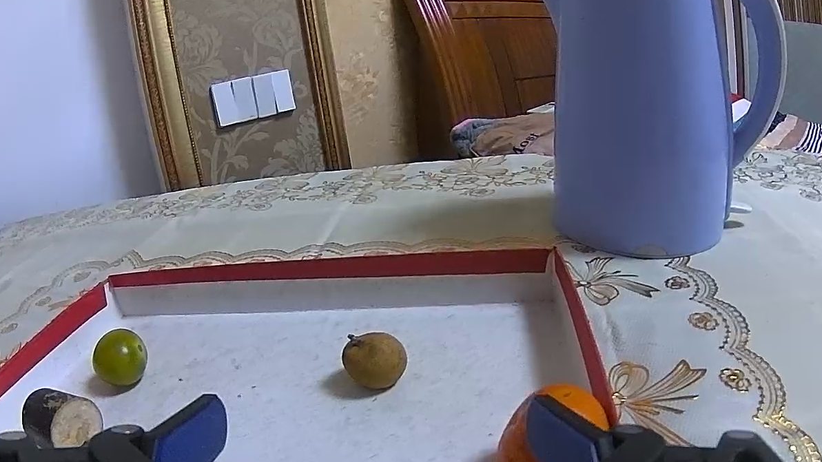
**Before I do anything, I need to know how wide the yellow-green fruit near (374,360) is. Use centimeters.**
~3.1 centimeters

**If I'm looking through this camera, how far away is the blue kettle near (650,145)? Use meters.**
~0.315 meters

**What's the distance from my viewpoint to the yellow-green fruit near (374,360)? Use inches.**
~9.5 inches

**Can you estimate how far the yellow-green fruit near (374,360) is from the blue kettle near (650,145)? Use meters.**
~0.244 meters

